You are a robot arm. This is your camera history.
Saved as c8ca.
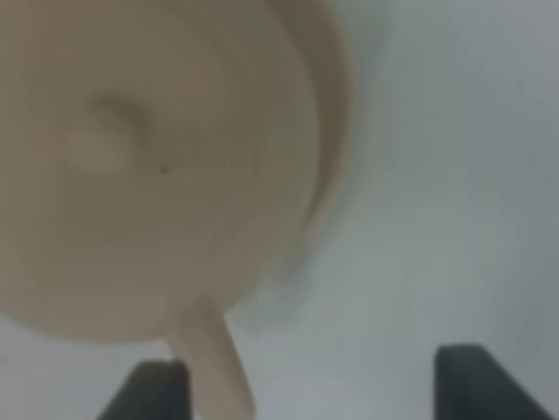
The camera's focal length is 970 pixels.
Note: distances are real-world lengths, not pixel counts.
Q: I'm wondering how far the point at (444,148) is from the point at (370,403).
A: That's roughly 74 millimetres.
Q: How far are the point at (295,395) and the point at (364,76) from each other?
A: About 90 millimetres apart.
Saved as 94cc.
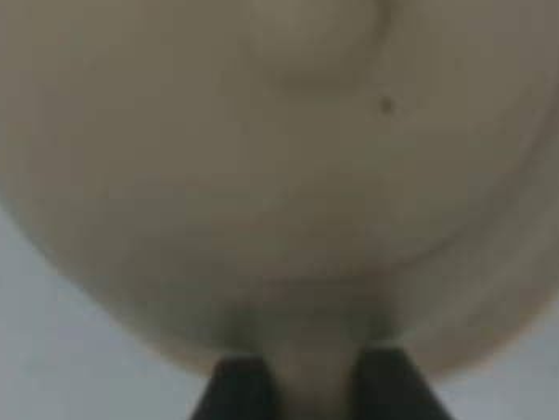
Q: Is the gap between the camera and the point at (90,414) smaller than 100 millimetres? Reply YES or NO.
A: NO
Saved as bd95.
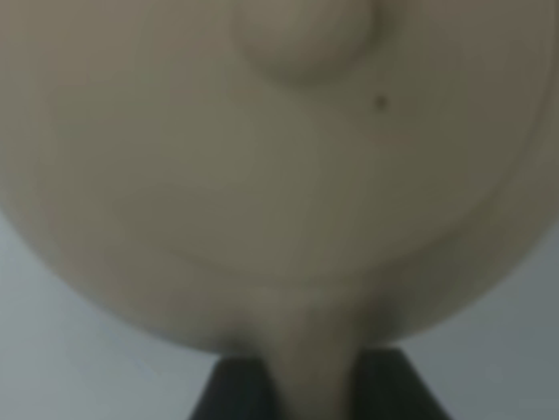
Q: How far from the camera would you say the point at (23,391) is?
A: Its depth is about 242 millimetres.
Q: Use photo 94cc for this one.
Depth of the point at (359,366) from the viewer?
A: Approximately 113 millimetres.
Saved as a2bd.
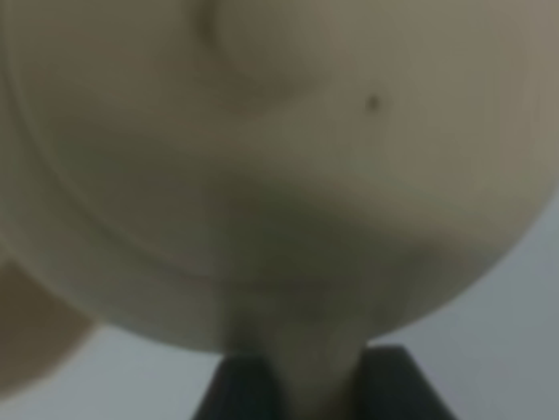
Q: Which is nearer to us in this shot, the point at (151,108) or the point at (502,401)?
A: The point at (151,108), I think.
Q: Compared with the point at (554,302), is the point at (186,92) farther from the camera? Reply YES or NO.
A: NO
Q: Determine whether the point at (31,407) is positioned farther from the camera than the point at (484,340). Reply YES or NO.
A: NO
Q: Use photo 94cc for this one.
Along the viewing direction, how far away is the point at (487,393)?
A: Close to 223 millimetres.
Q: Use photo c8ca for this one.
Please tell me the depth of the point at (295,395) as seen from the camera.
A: Estimated at 272 millimetres.
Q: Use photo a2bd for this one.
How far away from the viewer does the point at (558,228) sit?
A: It's about 444 millimetres away.
